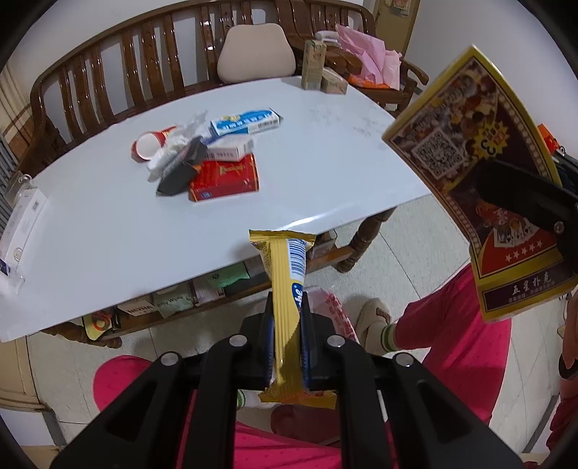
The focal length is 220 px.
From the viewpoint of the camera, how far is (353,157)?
0.33 meters

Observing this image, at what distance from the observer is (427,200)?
1009 mm

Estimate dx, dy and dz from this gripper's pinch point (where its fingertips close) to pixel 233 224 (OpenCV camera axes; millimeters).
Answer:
(-64, -56, 128)

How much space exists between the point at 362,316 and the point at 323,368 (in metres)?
0.70

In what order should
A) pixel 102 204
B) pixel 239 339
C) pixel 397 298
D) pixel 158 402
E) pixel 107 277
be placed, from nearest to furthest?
pixel 158 402 < pixel 239 339 < pixel 107 277 < pixel 102 204 < pixel 397 298

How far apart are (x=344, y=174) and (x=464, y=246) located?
1.02 metres

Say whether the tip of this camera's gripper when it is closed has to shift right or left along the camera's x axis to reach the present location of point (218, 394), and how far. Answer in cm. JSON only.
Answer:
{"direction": "left", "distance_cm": 2.0}

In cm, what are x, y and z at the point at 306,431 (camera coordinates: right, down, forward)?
(4.2, 41.3, 35.3)

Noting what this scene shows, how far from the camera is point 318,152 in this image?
1.077ft

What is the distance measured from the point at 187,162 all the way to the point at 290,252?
18.7 centimetres

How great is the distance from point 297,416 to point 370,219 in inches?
21.12

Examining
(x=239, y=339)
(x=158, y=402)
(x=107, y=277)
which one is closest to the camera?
(x=158, y=402)

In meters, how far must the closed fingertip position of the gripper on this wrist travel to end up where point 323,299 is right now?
0.43

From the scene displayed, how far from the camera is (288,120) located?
371mm

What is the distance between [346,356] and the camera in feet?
0.23

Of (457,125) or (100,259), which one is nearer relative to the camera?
(457,125)

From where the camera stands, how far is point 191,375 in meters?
0.06

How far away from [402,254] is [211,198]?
2.690ft

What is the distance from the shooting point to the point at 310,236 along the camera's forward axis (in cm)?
13.2

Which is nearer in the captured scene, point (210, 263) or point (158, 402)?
point (158, 402)

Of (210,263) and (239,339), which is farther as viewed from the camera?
(210,263)

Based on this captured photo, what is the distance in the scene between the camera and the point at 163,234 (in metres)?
0.25

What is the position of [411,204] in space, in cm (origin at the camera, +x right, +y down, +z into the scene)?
(62.4, -19.3, 98.2)

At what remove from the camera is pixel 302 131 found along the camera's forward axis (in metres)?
0.35

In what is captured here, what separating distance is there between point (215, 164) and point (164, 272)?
0.15 m

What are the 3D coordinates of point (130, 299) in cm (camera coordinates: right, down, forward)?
(-18.8, 6.8, 21.1)

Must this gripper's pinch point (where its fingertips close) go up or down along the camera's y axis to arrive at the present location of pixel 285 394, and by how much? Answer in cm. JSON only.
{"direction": "down", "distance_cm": 3.3}
